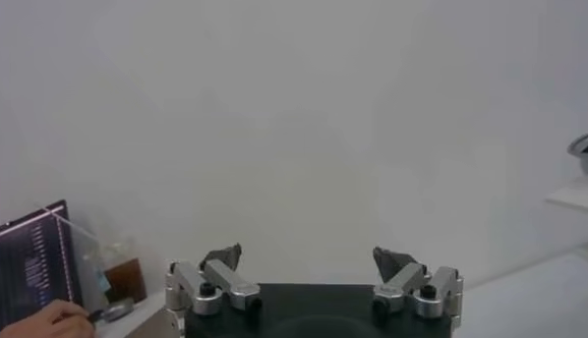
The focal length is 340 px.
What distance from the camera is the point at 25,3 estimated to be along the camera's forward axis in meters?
0.737

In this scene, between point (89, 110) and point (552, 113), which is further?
point (89, 110)

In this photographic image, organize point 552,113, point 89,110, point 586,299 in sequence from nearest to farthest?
point 586,299, point 552,113, point 89,110

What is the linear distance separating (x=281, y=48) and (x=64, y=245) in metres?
0.609

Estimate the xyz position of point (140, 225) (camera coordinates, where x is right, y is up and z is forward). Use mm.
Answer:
(-326, -120, 710)

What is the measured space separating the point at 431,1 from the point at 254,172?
45.7 cm

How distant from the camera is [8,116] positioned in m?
0.754

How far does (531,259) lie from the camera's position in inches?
23.30

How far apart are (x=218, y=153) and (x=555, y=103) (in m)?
0.625

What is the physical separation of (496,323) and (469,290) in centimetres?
11.5

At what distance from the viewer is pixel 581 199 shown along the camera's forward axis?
0.894ft

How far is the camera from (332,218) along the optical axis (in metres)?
0.646

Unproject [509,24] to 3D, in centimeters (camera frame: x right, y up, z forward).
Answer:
(38.1, 25.5, 58.6)

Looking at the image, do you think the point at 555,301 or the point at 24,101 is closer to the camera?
the point at 555,301

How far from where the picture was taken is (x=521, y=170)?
0.591 meters

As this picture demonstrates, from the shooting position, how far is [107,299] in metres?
0.644

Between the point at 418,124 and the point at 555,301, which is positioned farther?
the point at 418,124

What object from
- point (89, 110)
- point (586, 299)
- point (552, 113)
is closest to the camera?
point (586, 299)

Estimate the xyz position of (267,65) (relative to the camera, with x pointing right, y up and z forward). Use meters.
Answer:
(-0.053, 0.201, 0.655)

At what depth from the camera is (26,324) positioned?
16.37 inches

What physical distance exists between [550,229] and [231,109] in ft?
2.065

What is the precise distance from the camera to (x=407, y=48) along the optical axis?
61.3 centimetres

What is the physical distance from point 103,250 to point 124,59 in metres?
0.404
